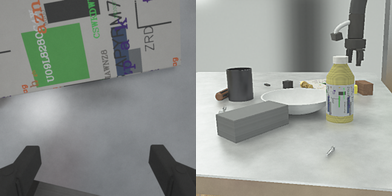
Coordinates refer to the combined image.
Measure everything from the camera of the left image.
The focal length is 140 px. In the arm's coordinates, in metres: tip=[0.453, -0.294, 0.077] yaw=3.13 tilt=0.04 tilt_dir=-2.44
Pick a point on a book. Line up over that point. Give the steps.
Book: pixel (84, 41)
Spot straight below the gripper: (93, 114)
Offset right in the image ≈ -0.008 m
Offset up in the image ≈ 0.076 m
Image right, in the arm's axes = (cos(yaw), sin(yaw)) = (cos(3.13), sin(3.13)) = (-1.000, 0.012)
Image up, in the arm's axes = (-sin(yaw), cos(yaw)) = (-0.012, -1.000)
Move = offset right × image right + offset up × image up = -0.008 × (-1.000, 0.012) + 0.076 × (-0.012, -1.000) = (0.007, -0.076) m
Goal = tip + move = (0.453, -0.294) + (0.007, -0.076) = (0.460, -0.370) m
Distance to move = √(0.007² + (-0.076)²) = 0.076 m
Lined up to begin with (within 0.02 m)? 0.076 ≥ 0.02, so no
